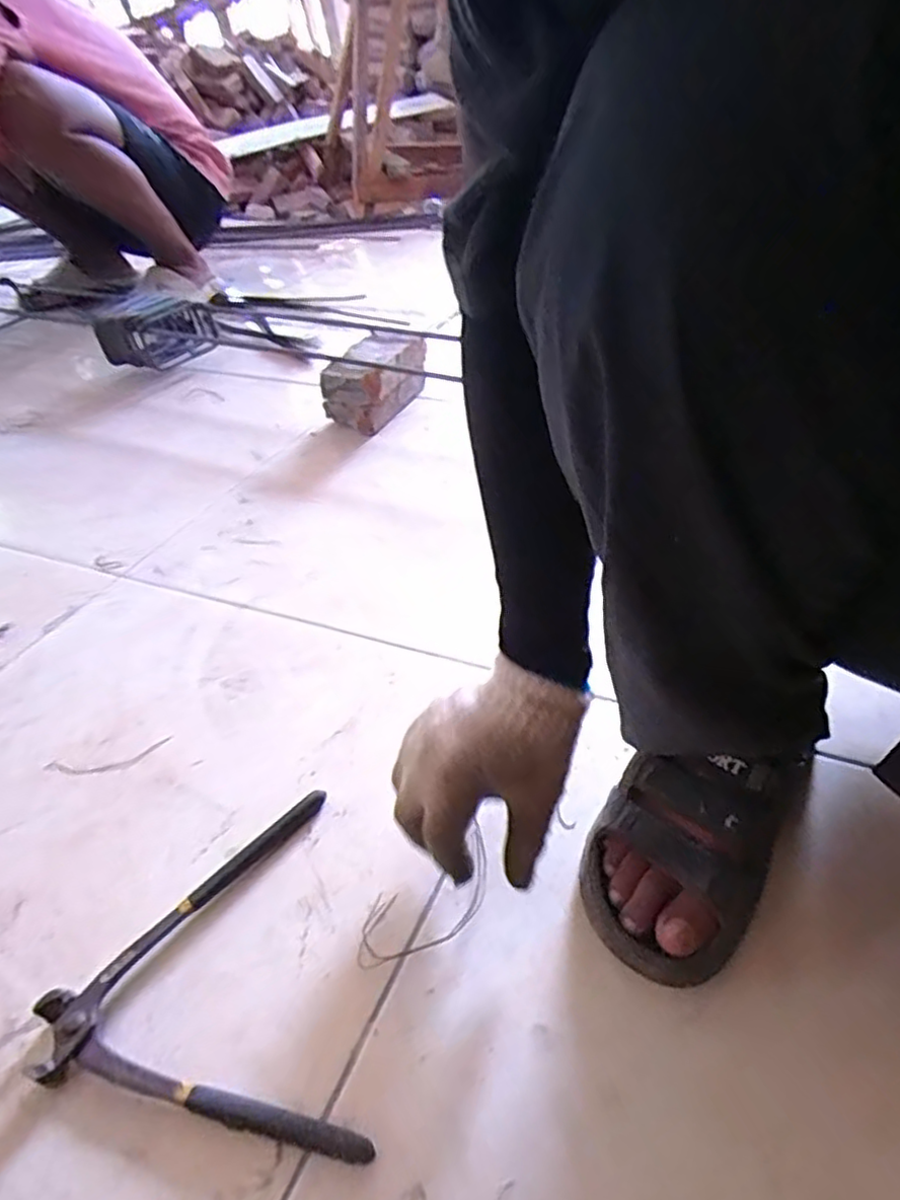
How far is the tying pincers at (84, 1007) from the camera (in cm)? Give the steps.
Edges: (316, 790), (316, 1155)
True span ≈ 22.6 cm
Span in pixels = 1155 − 790 = 365 px
Focal length ≈ 670 px
Depth = focal length × true span / span in pixels = 670 × 22.6 / 365 = 41.5 cm
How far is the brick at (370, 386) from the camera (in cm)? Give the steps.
Edges: (319, 383), (425, 383)
True span ≈ 15.9 cm
Span in pixels = 425 − 319 = 106 px
Depth = focal length × true span / span in pixels = 670 × 15.9 / 106 = 100.5 cm
